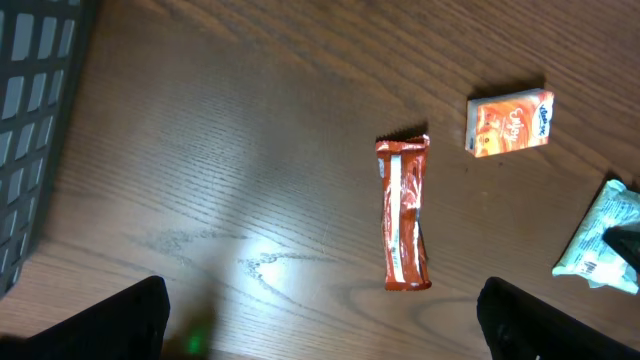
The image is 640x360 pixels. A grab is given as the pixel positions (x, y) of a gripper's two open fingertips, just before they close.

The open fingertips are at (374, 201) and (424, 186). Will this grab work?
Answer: Yes

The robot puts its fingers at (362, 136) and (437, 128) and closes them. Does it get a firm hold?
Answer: No

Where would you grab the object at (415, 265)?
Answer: [[372, 221], [424, 212]]

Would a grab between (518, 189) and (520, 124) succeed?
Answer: No

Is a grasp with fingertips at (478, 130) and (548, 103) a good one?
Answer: No

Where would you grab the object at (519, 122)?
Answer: [[499, 154], [500, 83]]

